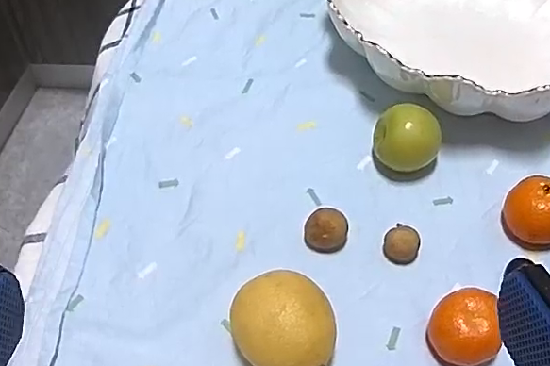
Q1. Cutting the print down the middle and keeping only the left piece, would you still have most of the green apple?
A1. no

Q2. Starting from the centre of the picture, which direction leads toward the green apple, right or left?
A2. right

